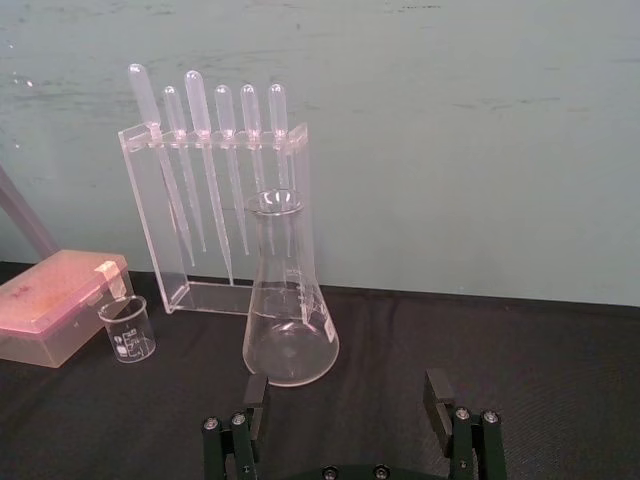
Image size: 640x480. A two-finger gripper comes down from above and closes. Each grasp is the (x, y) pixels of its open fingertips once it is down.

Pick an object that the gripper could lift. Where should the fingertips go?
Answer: [[87, 341], [173, 321]]

